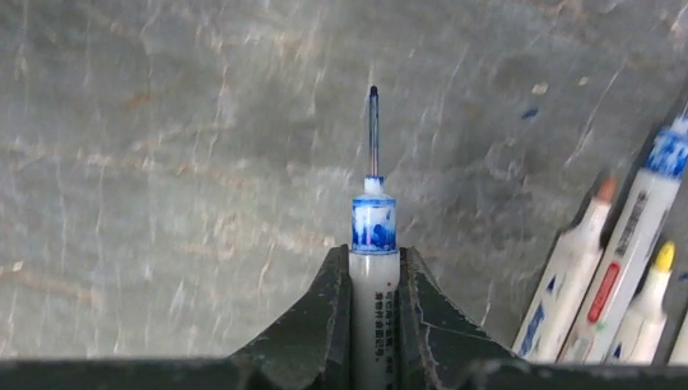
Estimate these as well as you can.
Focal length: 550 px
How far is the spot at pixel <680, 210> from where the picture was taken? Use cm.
14.8
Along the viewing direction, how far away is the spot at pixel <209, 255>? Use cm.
18.3
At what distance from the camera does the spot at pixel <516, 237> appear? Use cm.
16.0
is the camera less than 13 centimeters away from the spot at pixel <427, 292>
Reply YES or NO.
YES.
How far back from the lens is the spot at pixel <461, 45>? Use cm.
15.3
